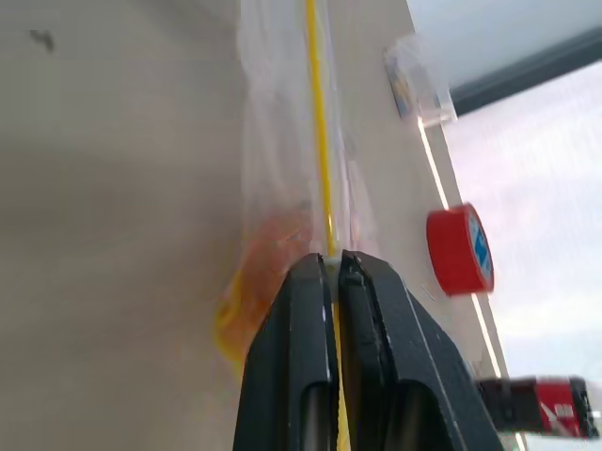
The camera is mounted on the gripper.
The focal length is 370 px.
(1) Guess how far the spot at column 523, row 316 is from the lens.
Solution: Close to 0.702 m.
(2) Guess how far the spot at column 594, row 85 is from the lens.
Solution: Close to 0.700 m.
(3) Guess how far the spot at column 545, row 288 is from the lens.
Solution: Close to 0.686 m.
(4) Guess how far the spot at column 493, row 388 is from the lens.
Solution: Close to 0.417 m.
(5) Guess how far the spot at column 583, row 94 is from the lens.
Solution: Close to 0.707 m.
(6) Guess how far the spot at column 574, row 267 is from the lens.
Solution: Close to 0.663 m.
